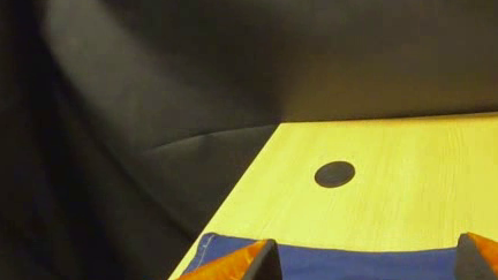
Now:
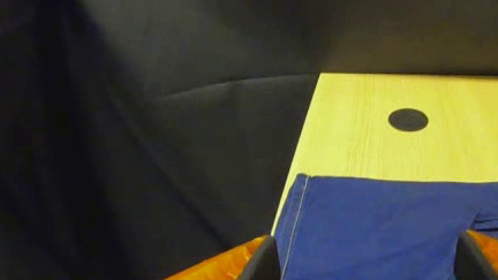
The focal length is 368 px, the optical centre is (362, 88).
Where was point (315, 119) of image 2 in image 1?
[247, 179]
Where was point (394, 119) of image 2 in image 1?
[321, 174]
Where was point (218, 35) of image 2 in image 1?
[177, 95]
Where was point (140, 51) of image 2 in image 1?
[123, 111]
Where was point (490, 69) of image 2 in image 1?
[445, 108]
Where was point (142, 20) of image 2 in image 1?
[117, 85]
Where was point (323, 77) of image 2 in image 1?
[279, 129]
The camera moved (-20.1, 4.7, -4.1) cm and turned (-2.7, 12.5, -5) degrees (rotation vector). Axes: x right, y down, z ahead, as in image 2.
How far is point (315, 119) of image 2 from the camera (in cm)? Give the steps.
Match in image 1: (247, 179)
Lens distortion: too large to triangulate
Depth ≈ 48.4 cm
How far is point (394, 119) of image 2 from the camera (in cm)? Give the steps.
Match in image 1: (321, 174)
Lens distortion: too large to triangulate
Depth ≈ 48.7 cm
